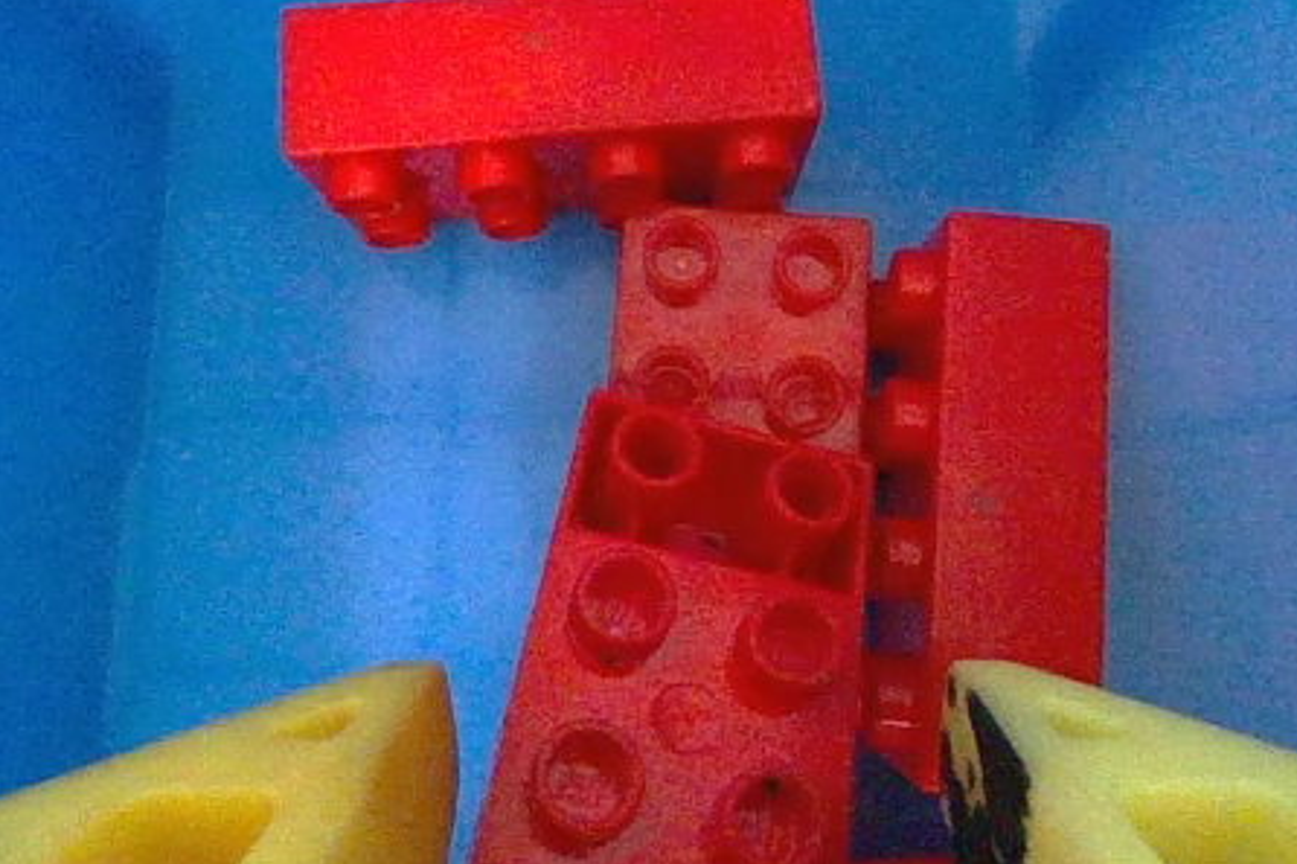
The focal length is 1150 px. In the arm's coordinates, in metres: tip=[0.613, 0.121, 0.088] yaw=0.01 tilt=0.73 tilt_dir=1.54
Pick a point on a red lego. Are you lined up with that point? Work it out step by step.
Red lego: pixel (617, 100)
Going straight down, the gripper lands at: (692, 712)
Error right in the image: about -0.008 m
Error up in the image: about 0.067 m
Image right, in the arm's axes = (cos(yaw), sin(yaw)) = (cos(0.01), sin(0.01)) = (1.000, 0.010)
Image up, in the arm's axes = (-sin(yaw), cos(yaw)) = (-0.010, 1.000)
Move = error right * image right + error up * image up = -0.008 * (1.000, 0.010) + 0.067 * (-0.010, 1.000) = (-0.009, 0.067) m
Goal = tip + move = (0.613, 0.121) + (-0.009, 0.067) = (0.604, 0.188) m
Length of the move = sqrt((-0.009)^2 + 0.067^2) = 0.068 m
Lined up (within 0.02 m)? 0.068 >= 0.02, so no
